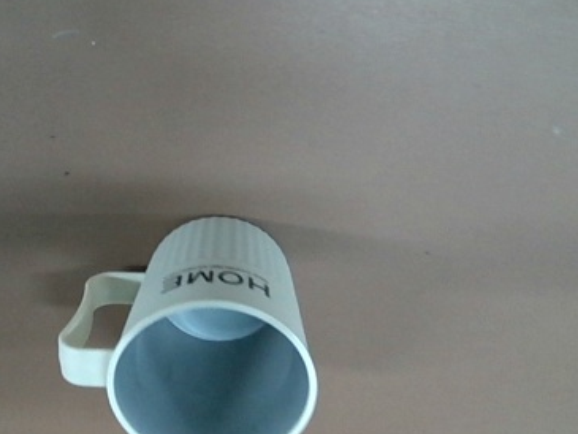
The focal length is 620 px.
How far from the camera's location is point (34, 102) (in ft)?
0.93

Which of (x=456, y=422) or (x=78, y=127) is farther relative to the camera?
(x=456, y=422)

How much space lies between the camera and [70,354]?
0.811ft

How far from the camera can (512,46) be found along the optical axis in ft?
0.95

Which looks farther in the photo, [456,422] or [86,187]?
[456,422]

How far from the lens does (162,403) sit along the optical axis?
0.28m

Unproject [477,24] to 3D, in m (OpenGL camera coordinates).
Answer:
(0.083, 0.086, -0.286)

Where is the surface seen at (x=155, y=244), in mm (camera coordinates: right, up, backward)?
(-70, -15, -316)

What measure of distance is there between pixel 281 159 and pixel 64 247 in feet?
0.40

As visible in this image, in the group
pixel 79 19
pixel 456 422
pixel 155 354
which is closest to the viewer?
pixel 79 19

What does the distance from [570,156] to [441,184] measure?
63 millimetres

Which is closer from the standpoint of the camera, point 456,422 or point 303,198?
point 303,198

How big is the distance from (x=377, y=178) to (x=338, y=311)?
77 millimetres

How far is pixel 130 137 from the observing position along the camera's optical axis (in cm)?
29.4

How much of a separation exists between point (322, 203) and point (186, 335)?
10.4 centimetres

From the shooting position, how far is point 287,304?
252 mm

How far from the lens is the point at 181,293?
235mm

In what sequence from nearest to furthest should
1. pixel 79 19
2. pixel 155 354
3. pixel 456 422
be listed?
pixel 79 19 → pixel 155 354 → pixel 456 422

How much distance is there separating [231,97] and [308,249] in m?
0.09

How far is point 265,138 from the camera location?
0.982ft

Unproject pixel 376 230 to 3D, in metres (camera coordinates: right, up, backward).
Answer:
(0.044, -0.007, -0.320)

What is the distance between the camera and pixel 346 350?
34.6 centimetres

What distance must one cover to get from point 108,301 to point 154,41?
13.2 cm
